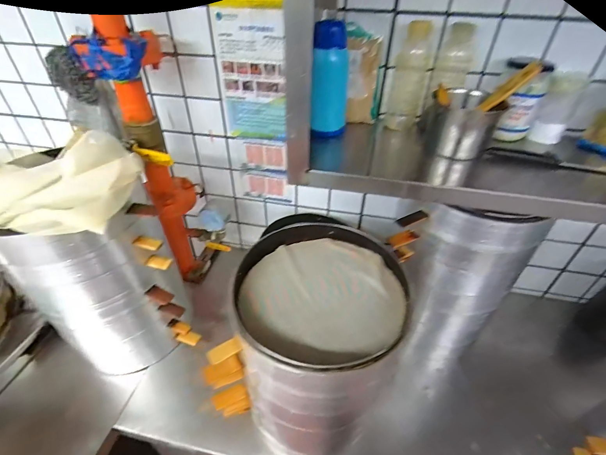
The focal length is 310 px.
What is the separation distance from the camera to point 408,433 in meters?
0.71

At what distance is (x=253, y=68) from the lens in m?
0.78

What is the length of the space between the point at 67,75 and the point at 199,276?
0.67m

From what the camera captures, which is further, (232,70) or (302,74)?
(232,70)

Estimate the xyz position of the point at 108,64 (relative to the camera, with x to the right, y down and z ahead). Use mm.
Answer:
(-372, -313, 601)

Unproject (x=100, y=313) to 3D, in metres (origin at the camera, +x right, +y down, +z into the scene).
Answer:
(-0.460, 0.196, 0.714)

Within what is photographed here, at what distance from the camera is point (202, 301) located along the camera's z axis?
42.88 inches

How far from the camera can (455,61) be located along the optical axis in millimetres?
674

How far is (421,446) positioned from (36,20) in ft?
4.58

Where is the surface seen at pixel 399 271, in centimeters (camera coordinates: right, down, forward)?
(16.6, 7.7, 54.2)

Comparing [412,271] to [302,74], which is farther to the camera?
[412,271]

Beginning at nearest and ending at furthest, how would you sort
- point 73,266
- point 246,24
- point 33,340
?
1. point 73,266
2. point 246,24
3. point 33,340

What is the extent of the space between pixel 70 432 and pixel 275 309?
0.77 metres

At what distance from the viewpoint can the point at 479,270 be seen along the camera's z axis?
2.052 ft

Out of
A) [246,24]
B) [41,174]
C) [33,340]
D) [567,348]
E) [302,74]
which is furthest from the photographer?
[567,348]

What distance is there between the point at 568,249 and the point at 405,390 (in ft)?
2.10

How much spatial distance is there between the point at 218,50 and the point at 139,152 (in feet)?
1.04

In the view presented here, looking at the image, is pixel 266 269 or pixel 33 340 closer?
pixel 266 269

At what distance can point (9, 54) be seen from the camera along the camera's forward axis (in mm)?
877

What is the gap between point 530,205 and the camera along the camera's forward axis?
0.51 m

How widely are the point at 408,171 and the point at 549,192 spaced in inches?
12.89

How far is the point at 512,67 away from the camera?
70.2 cm

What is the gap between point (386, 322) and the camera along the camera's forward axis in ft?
1.59
